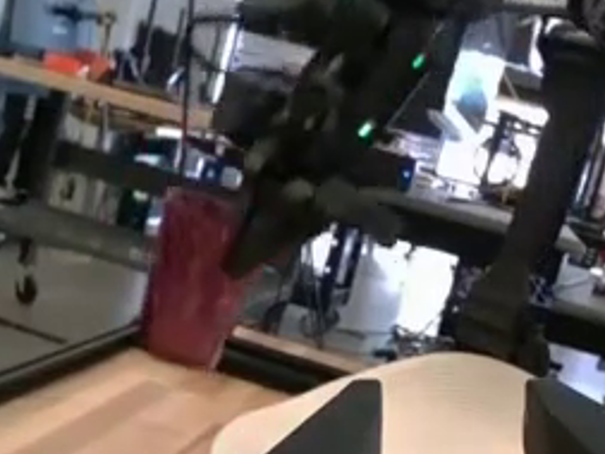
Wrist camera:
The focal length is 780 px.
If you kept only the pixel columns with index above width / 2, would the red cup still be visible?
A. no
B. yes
A. no
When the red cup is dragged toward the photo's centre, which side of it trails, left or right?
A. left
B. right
A. left
